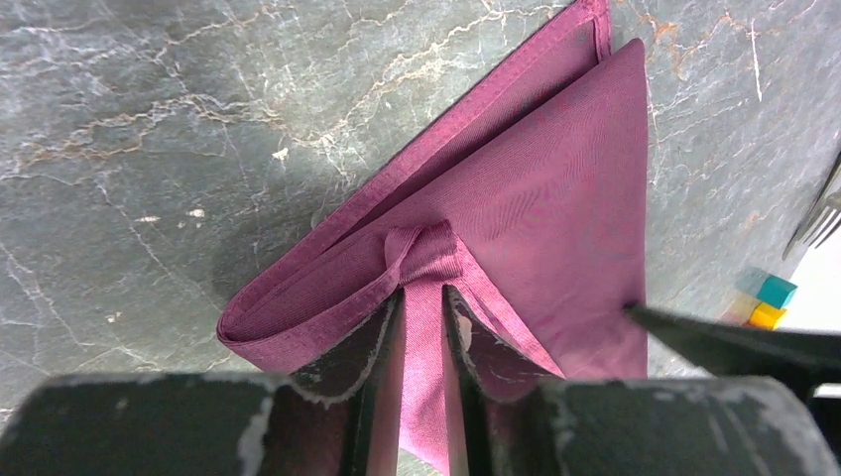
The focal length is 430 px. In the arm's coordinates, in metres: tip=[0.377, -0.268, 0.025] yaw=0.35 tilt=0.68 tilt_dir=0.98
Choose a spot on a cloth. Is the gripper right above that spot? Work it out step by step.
Cloth: pixel (500, 210)
Going straight down, the gripper lands at: (413, 285)
Gap right in the picture ≈ 0.042 m
Gap up in the picture ≈ 0.017 m
Picture right, in the arm's axes = (cos(yaw), sin(yaw)) = (cos(0.35), sin(0.35)) = (0.939, 0.343)
Picture up, in the arm's axes = (-sin(yaw), cos(yaw)) = (-0.343, 0.939)
Move = gap right × picture right + gap up × picture up = 0.042 × (0.939, 0.343) + 0.017 × (-0.343, 0.939) = (0.034, 0.030) m
Goal = tip + move = (0.377, -0.268) + (0.034, 0.030) = (0.411, -0.238) m
Length of the move = √(0.034² + 0.030²) = 0.045 m
Lined up (within 0.02 m)? 0.045 ≥ 0.02, so no
